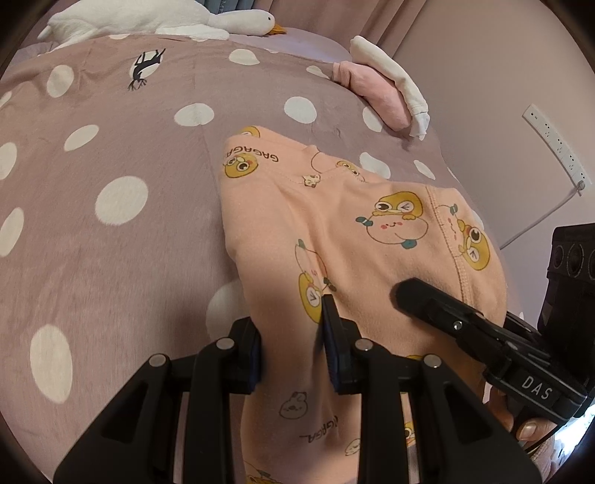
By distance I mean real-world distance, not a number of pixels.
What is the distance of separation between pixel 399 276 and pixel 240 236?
3.33 inches

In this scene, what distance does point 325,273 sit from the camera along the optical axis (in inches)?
4.92

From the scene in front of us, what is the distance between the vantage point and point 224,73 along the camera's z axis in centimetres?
31.8

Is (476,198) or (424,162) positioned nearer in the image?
(424,162)

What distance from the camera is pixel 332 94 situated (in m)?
0.412

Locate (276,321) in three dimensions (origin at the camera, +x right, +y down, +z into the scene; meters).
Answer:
(-0.009, 0.032, 0.089)

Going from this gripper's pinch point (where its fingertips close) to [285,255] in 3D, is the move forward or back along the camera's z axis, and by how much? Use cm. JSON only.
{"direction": "back", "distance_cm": 2.8}

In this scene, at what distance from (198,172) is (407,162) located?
1.414 feet

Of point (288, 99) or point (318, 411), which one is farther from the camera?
point (288, 99)

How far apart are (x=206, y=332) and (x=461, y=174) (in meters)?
1.108

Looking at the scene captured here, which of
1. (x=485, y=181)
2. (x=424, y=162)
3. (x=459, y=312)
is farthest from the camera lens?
(x=485, y=181)

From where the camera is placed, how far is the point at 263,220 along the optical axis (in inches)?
4.27

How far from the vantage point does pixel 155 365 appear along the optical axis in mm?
60

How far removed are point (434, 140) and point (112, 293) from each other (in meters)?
0.834

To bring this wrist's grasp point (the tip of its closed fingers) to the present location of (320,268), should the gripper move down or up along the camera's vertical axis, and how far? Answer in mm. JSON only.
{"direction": "up", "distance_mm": 21}

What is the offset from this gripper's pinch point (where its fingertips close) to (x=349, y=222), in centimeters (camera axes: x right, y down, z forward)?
(3.2, -4.8, 0.7)

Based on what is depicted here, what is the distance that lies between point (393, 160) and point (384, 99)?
0.150 metres

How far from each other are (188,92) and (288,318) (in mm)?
400

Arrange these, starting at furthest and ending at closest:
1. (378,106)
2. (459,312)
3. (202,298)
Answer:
(378,106) → (202,298) → (459,312)

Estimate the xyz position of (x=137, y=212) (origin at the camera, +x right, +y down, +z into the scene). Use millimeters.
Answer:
(-164, -32, 191)

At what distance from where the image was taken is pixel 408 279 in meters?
0.109

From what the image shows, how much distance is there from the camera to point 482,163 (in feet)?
2.326

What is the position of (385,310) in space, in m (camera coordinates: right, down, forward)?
(0.046, 0.035, 0.111)

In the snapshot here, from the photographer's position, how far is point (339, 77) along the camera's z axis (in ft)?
1.337

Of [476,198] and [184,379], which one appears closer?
[184,379]

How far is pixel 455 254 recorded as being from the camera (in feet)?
0.353

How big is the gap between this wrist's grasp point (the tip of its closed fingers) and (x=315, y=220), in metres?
0.050
